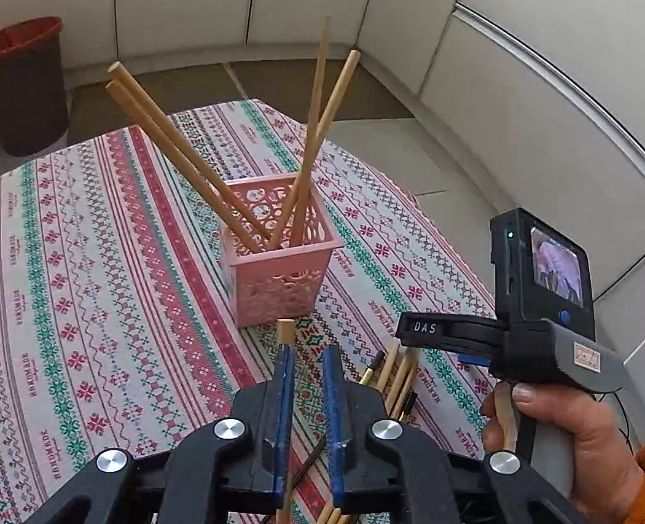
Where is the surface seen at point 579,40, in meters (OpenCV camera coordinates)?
(0.516, -0.441, 0.527)

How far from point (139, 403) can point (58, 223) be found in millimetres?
215

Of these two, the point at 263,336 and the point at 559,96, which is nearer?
the point at 263,336

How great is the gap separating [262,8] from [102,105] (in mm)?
558

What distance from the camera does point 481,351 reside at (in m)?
0.195

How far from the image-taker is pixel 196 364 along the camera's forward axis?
28.6 cm

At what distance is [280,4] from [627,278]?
3.869 ft

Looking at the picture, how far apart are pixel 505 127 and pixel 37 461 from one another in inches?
39.29

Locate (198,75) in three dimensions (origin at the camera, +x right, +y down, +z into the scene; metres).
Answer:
(-0.378, -0.576, 1.027)

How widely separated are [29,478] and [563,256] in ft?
1.393

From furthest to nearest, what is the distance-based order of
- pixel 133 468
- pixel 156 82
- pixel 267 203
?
pixel 156 82
pixel 267 203
pixel 133 468

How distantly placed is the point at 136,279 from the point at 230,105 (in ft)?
0.956

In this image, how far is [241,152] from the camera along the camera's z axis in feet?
1.442

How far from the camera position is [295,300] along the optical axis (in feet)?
0.996

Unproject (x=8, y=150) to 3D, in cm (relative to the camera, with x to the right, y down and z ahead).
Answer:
(-80.4, -28.9, 69.2)

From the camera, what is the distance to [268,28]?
103.5 cm

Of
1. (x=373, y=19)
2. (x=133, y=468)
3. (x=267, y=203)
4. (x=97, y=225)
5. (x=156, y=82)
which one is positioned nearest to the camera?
(x=133, y=468)

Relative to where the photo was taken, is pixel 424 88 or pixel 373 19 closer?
pixel 424 88

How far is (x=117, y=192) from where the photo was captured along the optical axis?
365 mm

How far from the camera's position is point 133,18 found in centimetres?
80.5

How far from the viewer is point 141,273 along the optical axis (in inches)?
12.65

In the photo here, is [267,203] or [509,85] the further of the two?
[509,85]

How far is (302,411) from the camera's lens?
11.08 inches
